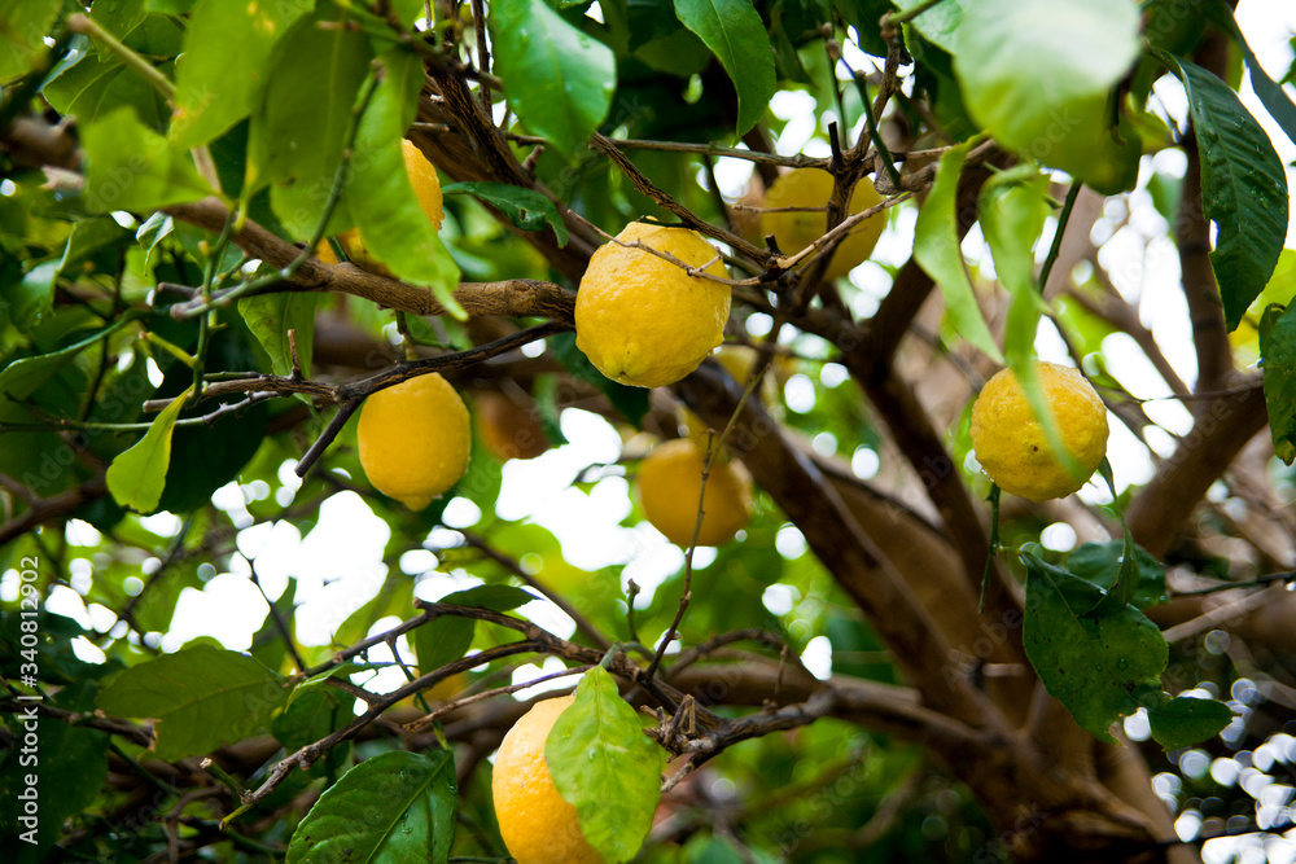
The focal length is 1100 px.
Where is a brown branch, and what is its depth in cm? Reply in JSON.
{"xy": [373, 380], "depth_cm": 53.5}
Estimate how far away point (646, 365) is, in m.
0.524
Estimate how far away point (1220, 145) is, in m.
0.528
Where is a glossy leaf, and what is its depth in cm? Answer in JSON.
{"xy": [1016, 273], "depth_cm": 35.2}
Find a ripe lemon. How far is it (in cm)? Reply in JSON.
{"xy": [651, 307], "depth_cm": 51.1}
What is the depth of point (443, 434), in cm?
66.9
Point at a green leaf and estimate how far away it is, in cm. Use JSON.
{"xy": [393, 188], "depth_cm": 40.8}
